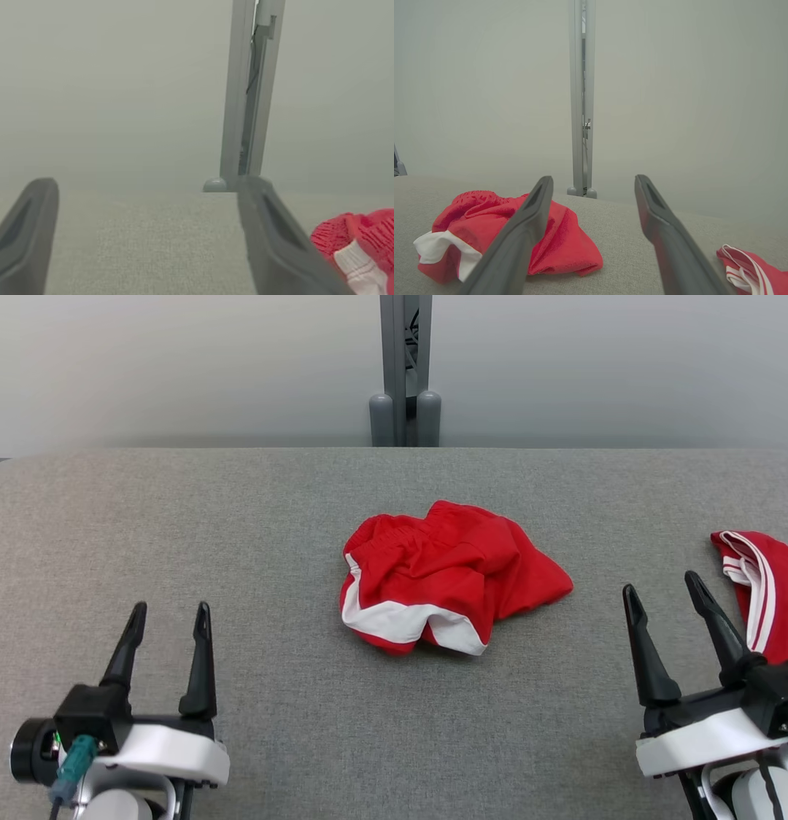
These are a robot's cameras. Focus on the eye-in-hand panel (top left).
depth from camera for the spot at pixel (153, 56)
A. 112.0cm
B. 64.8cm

B

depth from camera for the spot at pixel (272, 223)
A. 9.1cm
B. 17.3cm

A

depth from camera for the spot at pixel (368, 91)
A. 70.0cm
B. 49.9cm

A

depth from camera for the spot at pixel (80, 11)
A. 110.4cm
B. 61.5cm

B

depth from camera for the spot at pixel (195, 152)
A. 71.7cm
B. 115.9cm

A

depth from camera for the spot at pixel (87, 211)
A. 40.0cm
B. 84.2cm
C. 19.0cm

A

